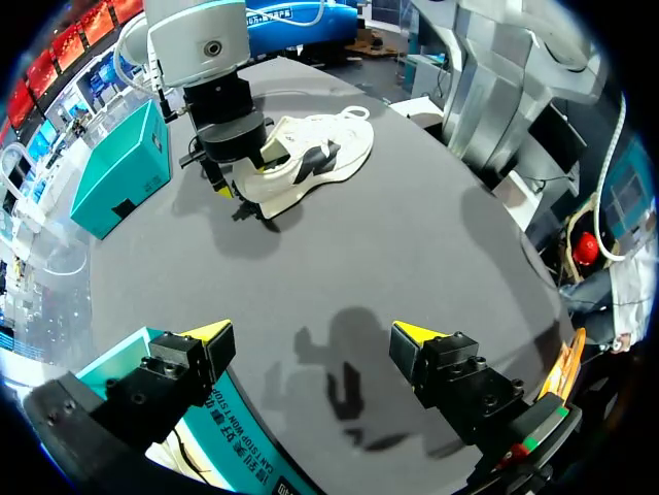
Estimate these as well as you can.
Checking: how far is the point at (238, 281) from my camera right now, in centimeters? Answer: It's roughly 32.3 cm from the lens.
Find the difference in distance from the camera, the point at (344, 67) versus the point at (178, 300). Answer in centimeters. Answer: 197.9 cm, approximately.
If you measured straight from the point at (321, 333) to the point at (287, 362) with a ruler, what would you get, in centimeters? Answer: Looks like 6.4 cm.
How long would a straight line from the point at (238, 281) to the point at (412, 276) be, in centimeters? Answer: ~26.9 cm
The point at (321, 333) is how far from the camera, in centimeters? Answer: Approximately 28.5 cm.
